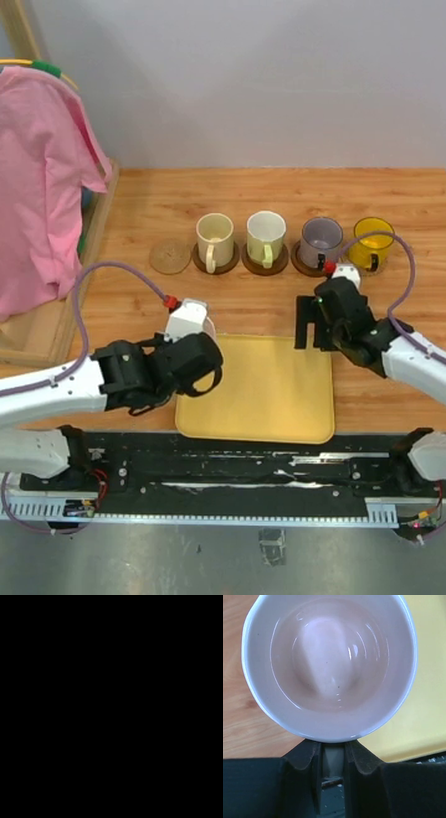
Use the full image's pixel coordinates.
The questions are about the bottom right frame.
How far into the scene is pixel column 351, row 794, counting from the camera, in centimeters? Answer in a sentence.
Seen from the camera, pixel column 351, row 794 lies at a depth of 7.4 cm.

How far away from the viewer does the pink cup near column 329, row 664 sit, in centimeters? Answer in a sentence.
Seen from the camera, the pink cup near column 329, row 664 lies at a depth of 12.8 cm.

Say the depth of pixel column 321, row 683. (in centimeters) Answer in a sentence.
The estimated depth of pixel column 321, row 683 from the camera is 12.9 cm.

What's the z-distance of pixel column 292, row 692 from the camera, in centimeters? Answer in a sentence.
Pixel column 292, row 692 has a depth from the camera of 11.9 cm.

